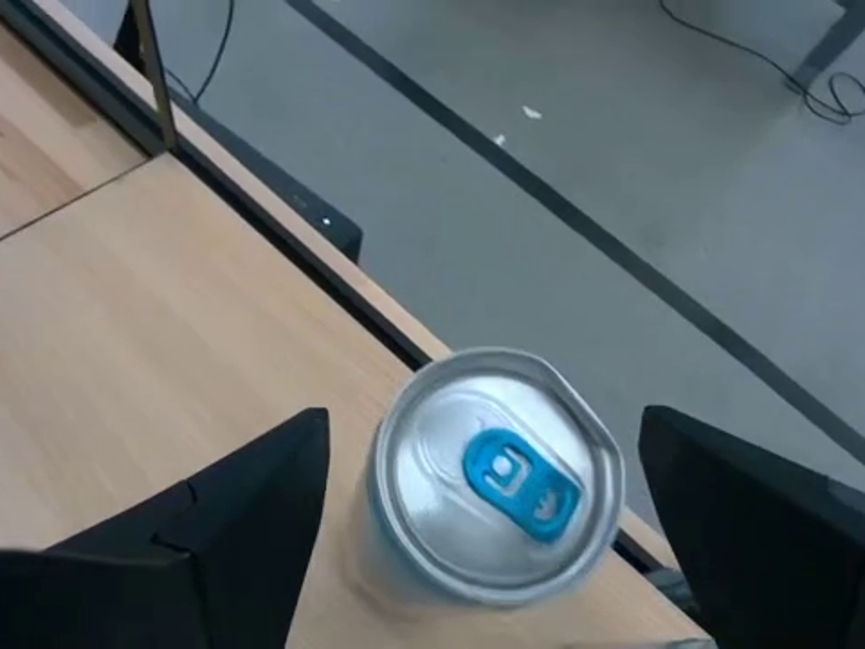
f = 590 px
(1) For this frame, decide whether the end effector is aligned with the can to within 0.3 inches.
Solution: No.
